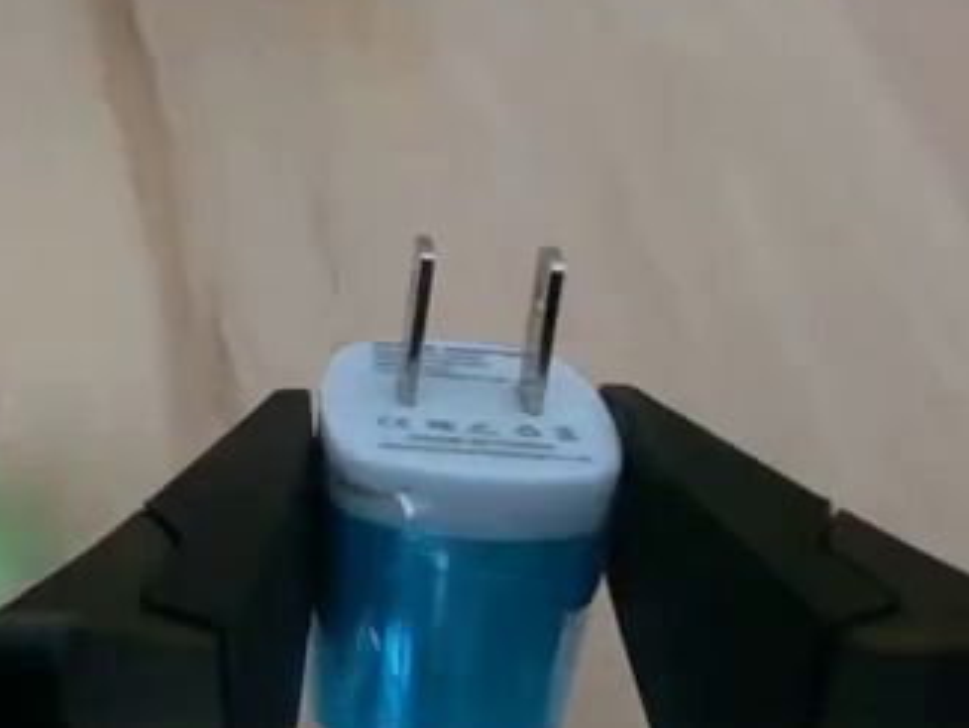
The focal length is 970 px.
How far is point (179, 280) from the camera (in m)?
0.178
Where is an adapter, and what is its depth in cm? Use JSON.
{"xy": [468, 435], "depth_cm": 9.3}
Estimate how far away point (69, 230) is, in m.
0.181
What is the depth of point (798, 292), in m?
0.177
